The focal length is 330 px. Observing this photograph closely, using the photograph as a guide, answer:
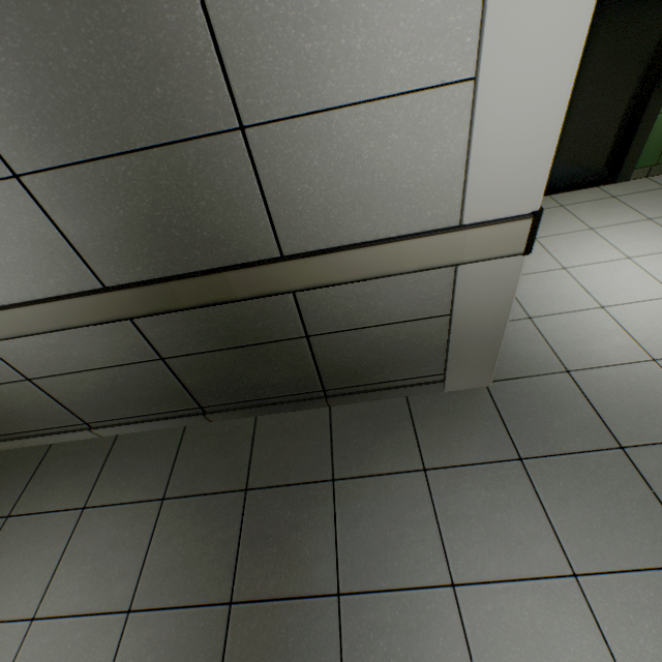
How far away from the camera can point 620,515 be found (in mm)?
1501

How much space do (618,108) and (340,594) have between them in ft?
15.1

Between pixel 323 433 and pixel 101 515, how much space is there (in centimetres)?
136

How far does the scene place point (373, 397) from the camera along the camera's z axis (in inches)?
83.7

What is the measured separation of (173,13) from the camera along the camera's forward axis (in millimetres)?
886

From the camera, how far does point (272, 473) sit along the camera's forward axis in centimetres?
192

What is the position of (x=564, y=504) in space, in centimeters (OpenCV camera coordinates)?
(111, 82, 157)

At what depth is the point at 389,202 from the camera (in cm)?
126

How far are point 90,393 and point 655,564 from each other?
2929 mm

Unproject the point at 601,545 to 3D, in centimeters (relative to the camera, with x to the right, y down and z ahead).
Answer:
(117, 93, 144)

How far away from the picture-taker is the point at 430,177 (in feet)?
3.96

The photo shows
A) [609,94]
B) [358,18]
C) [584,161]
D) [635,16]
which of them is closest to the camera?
[358,18]

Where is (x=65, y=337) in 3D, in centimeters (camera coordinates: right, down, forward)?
(-135, 3, 168)

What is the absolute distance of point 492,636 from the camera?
1.30 m

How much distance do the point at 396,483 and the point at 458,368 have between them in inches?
29.1

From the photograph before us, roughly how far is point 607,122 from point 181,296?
14.0 ft

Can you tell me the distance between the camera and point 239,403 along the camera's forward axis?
2146 millimetres

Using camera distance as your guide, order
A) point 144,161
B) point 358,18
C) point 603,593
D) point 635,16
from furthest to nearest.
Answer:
point 635,16 → point 603,593 → point 144,161 → point 358,18

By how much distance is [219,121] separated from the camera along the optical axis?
106 centimetres

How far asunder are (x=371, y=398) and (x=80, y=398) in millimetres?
1811

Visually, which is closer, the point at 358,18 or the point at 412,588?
the point at 358,18

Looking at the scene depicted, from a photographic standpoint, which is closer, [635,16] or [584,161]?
[635,16]

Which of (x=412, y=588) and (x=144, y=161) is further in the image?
(x=412, y=588)
